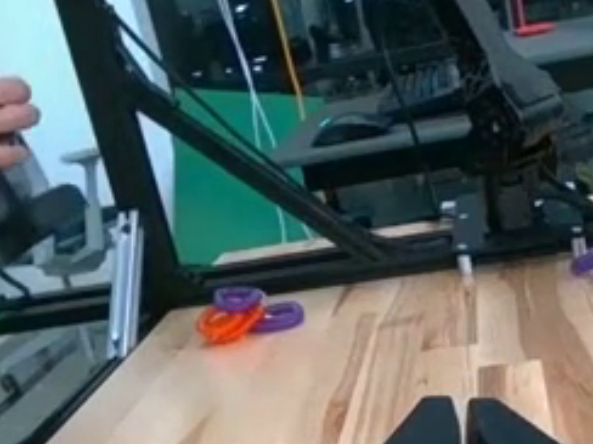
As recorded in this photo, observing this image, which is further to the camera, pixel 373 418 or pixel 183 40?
pixel 183 40

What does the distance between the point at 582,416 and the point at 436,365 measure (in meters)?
0.13

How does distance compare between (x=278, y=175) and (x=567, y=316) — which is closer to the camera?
(x=567, y=316)

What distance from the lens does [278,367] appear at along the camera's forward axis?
2.046 ft

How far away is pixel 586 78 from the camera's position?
3.827 feet

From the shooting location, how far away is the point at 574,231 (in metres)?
0.71

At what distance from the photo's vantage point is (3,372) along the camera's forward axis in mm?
3100

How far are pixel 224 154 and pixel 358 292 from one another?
183 millimetres

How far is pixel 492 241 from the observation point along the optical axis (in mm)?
738

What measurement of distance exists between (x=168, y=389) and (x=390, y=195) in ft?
1.76

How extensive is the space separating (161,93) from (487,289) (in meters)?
0.35

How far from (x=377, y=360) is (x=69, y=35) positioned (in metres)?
0.41

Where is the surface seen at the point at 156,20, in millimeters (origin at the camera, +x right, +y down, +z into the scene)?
(-616, -904, 3766)

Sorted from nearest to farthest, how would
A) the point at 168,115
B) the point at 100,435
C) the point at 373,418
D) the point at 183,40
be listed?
1. the point at 373,418
2. the point at 100,435
3. the point at 168,115
4. the point at 183,40

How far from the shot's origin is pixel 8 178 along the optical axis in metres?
0.56

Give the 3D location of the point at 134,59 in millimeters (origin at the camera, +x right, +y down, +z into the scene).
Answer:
(-146, -148, 766)

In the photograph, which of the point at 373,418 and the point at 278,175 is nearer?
the point at 373,418

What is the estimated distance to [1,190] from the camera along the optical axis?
558 mm

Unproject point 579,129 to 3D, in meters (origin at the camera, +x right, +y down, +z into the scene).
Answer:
(0.243, -0.079, 0.662)

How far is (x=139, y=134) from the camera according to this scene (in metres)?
0.77

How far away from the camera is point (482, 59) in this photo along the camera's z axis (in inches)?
27.50

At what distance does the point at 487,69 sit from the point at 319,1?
3015mm

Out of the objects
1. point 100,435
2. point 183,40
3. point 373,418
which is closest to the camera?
point 373,418
